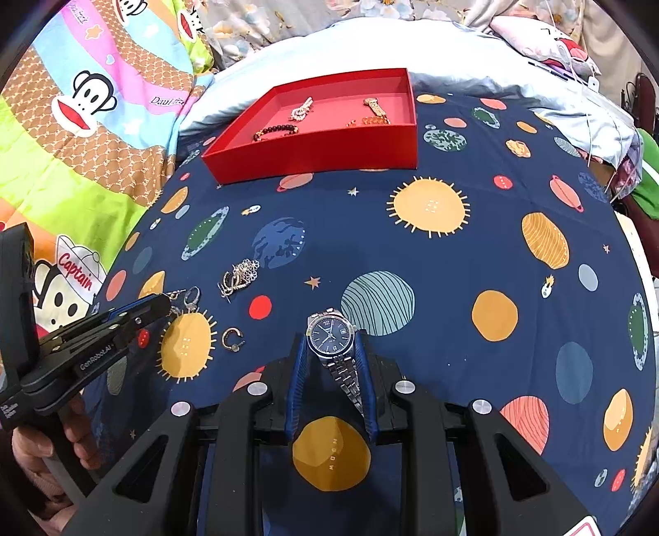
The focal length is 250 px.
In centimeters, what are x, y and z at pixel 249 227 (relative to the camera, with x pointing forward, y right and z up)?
(23.5, -7.8, 4.9)

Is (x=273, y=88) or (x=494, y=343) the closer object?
(x=494, y=343)

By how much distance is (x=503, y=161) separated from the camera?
0.207 metres

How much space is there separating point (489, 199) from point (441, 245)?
7.4 cm

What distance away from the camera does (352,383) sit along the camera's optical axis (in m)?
0.116

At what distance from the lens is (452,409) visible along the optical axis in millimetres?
66

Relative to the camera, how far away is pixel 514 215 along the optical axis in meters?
0.172

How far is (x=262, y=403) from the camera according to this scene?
0.228 ft

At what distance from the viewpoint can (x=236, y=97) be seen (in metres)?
0.416

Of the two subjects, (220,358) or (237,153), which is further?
(237,153)

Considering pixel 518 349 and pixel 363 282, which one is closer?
pixel 518 349

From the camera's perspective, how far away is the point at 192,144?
505 mm

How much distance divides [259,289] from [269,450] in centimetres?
12.0

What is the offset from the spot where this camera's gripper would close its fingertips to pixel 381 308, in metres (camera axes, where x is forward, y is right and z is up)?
(0.035, 0.032, 0.016)

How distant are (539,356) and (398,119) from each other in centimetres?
30.9

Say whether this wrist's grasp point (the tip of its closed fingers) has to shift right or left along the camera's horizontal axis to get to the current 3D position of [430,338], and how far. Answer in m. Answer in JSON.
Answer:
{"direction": "right", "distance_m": 0.060}

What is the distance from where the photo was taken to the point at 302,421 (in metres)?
0.137

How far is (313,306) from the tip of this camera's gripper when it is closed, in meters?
0.052

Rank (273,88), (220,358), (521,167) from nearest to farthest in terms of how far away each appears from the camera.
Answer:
(220,358)
(521,167)
(273,88)

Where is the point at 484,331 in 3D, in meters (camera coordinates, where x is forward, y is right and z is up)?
(0.138, 0.097, -0.034)

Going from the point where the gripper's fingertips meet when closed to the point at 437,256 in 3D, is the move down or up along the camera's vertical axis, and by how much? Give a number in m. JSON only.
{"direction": "up", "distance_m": 0.052}

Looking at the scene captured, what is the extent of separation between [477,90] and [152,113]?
0.744 m

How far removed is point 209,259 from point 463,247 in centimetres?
22.4

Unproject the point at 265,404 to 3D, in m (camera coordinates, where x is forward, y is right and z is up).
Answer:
(0.070, -0.020, -0.039)

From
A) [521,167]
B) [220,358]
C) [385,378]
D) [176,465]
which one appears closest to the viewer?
[176,465]

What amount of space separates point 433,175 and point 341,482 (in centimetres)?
25.3

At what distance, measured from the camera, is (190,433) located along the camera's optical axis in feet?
0.173
